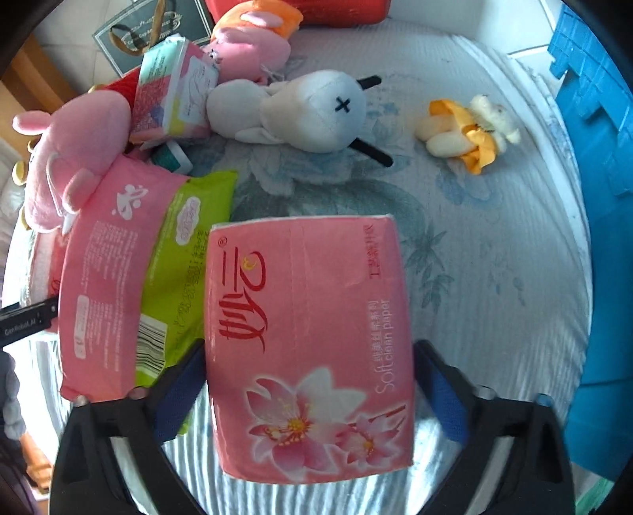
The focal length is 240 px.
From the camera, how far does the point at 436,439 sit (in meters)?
0.109

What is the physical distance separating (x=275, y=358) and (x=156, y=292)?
0.267ft

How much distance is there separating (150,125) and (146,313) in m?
0.127

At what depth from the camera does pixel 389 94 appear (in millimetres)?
186

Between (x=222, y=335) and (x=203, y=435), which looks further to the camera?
(x=203, y=435)

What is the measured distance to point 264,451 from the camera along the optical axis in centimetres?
7.8

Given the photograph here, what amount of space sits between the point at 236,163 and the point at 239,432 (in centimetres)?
18.0

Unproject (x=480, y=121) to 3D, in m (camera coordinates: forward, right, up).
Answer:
(0.135, 0.138, 0.121)

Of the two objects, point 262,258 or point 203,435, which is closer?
point 262,258

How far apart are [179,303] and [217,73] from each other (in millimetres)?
202

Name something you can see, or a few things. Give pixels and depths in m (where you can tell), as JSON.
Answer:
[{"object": "small yellow plush", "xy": [466, 131], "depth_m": 0.135}, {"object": "blue crate", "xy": [597, 198]}, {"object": "white plush rabbit", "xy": [301, 111], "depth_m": 0.125}, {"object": "small tissue pack", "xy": [174, 91], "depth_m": 0.117}, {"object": "pink plush", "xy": [67, 159]}, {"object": "green wipes pack", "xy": [186, 269], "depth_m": 0.127}]

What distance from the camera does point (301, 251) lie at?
0.330ft

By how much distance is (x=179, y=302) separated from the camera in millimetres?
124

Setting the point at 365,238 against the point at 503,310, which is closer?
the point at 365,238

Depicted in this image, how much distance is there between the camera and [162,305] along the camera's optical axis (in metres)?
0.119

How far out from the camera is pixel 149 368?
0.368 feet

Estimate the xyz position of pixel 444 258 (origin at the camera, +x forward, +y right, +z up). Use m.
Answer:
(0.139, 0.085, 0.008)

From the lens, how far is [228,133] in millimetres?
168
